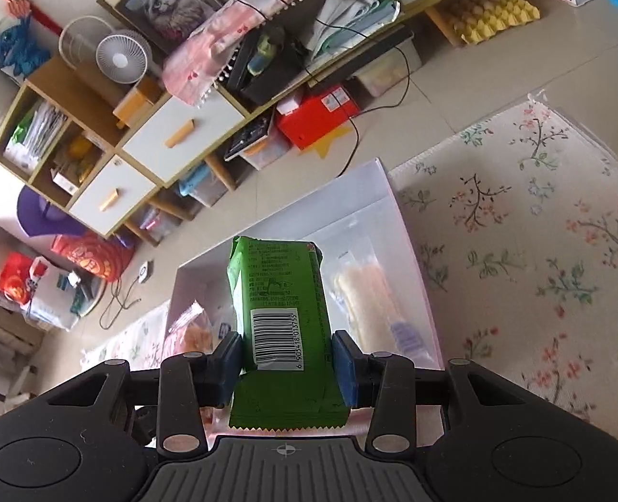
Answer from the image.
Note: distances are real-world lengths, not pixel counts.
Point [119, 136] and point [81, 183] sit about 25.2 cm from each other.
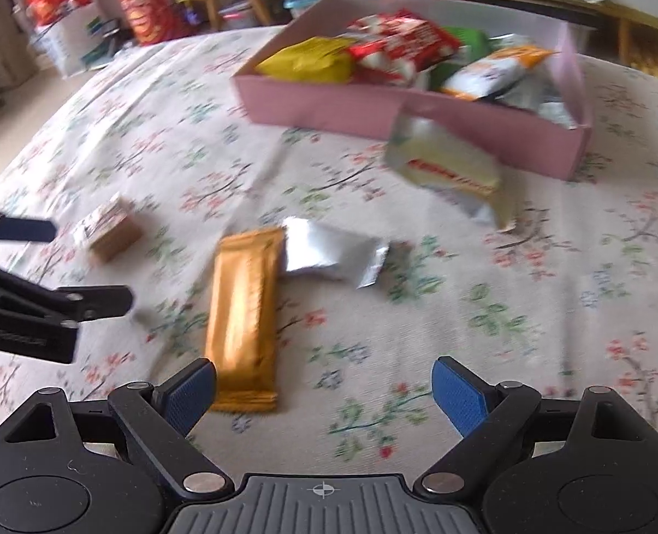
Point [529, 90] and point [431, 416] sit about 19.2 cm from each other.
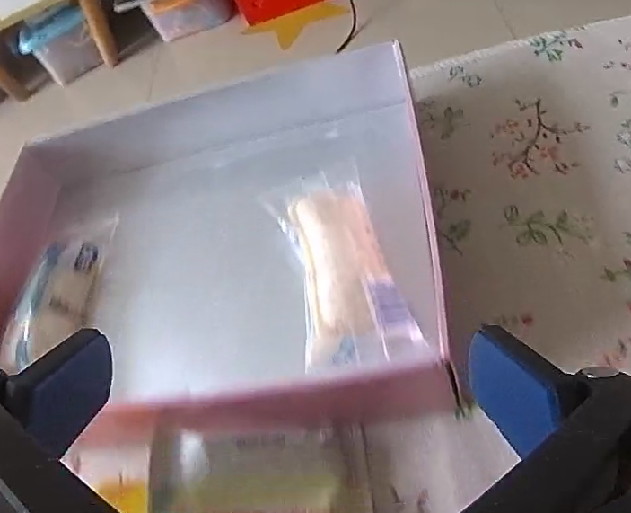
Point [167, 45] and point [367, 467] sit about 105.4 cm from each other.
